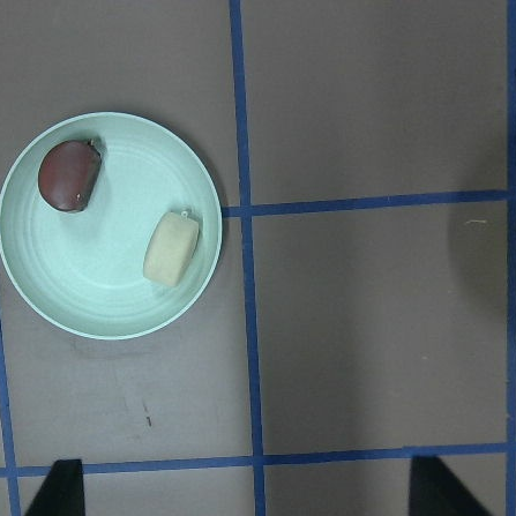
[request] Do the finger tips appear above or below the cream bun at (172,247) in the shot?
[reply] Below
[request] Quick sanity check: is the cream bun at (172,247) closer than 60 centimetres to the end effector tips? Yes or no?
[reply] Yes
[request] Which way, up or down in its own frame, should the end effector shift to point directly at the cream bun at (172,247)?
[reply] Up
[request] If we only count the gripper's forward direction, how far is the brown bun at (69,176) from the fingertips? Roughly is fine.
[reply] 31 centimetres
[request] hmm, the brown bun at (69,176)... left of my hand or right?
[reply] Left
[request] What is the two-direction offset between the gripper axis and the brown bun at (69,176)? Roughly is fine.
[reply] 12 centimetres to the left, then 11 centimetres up
